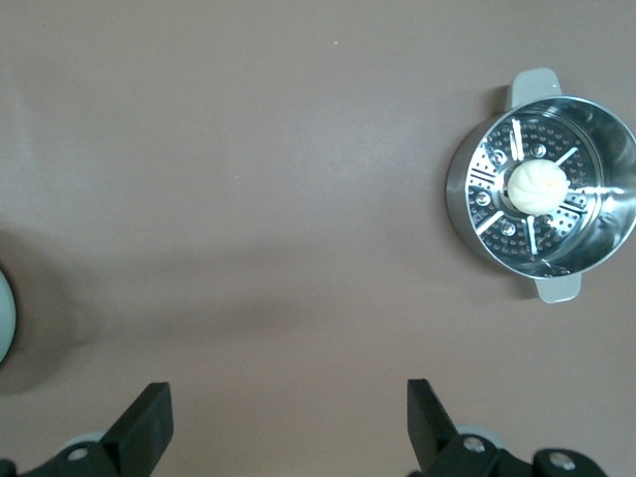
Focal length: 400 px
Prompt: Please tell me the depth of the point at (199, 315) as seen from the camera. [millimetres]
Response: Estimated at 600 mm.

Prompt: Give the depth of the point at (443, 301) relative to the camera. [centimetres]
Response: The point at (443, 301) sits about 60.5 cm away.

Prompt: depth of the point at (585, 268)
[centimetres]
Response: Somewhere near 54.1 cm.

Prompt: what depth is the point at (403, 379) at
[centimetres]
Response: About 61.8 cm.

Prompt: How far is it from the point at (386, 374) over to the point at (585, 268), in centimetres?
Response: roughly 31.9 cm

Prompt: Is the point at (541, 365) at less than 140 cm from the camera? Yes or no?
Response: Yes.

